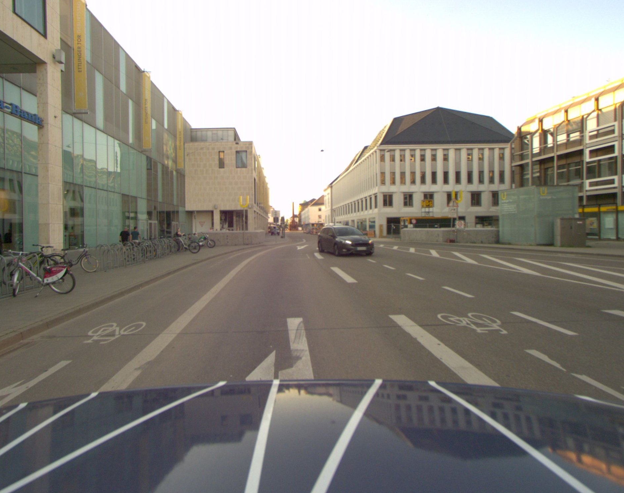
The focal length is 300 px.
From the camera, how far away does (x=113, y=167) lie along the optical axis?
74.0ft

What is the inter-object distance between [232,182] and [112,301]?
37825 millimetres

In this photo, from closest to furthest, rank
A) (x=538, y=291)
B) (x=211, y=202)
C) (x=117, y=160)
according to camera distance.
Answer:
(x=538, y=291) → (x=117, y=160) → (x=211, y=202)

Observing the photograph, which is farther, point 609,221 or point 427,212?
point 427,212

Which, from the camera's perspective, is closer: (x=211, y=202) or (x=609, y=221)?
(x=609, y=221)

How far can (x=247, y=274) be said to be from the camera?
10.4 meters

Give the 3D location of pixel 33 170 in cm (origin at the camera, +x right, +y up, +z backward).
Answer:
(-1551, 420, -1477)

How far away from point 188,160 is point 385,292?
135ft

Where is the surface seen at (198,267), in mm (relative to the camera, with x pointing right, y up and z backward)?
(-4913, -908, -12447)

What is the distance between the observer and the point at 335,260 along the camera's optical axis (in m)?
14.0

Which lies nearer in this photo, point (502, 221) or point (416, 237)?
point (502, 221)

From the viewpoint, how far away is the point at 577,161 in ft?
98.4

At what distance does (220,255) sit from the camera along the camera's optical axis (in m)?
16.8

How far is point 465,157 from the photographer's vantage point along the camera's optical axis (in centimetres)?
4548

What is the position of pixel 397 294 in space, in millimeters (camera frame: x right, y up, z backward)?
(1837, -1058, -7171)

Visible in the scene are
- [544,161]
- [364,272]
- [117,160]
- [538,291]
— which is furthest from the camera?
[544,161]

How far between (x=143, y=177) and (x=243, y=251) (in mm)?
16554

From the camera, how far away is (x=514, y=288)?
7.75 meters

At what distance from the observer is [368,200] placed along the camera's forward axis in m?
49.6

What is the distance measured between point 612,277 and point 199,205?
41.1 metres

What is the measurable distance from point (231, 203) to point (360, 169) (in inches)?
970

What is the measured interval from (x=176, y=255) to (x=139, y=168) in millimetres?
15548

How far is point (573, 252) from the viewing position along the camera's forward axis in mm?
17540
